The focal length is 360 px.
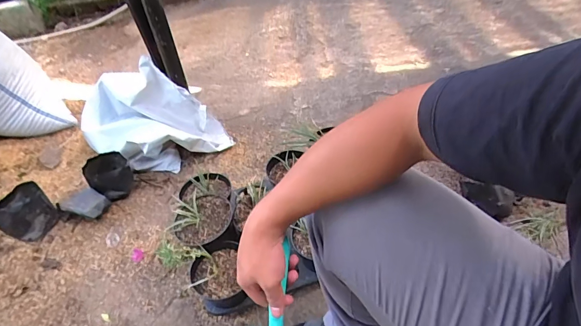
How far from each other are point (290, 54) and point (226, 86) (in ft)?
1.044

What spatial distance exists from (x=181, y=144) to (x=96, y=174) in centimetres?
23.6

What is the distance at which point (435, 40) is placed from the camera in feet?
4.673

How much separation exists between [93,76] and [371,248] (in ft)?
5.273

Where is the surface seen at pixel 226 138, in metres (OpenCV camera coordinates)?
(-0.196, -0.076, 1.121)

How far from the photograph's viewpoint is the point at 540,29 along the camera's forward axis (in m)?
1.373

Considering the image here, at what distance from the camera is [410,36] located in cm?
149.2

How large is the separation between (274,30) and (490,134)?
62.73 inches

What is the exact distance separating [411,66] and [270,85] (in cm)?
52.3

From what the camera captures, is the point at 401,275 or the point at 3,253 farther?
the point at 3,253

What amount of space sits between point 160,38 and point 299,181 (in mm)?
795

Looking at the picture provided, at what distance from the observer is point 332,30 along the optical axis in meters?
1.622

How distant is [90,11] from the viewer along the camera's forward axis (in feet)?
7.317

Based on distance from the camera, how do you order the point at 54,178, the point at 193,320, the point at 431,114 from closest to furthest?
the point at 431,114, the point at 193,320, the point at 54,178

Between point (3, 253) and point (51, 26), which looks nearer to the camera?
point (3, 253)

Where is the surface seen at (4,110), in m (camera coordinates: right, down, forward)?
(-0.894, -0.165, 1.136)

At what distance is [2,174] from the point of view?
1.087 m

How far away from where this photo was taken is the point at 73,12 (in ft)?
6.888

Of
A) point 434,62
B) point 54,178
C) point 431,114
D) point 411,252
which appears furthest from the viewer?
point 434,62

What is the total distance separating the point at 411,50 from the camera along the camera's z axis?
1376mm

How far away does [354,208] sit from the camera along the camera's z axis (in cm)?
39.3

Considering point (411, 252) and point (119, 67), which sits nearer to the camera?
point (411, 252)

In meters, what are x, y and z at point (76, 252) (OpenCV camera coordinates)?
(-0.525, 0.219, 0.892)
